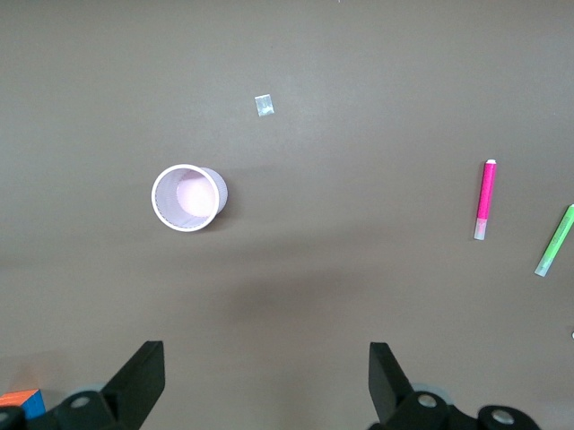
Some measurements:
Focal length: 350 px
The pink marker near (485,199) — depth? Round it.
Answer:
57 centimeters
Camera-wise, the point at (75,415) or the point at (331,293), which is closer?
Answer:
the point at (75,415)
Judge whether the pink cup near (186,199) lies more than 100 centimeters away from the camera.
Answer:
no
Could you estimate how far the point at (153,74) is from the camera? Round it.
Answer:
53 centimeters
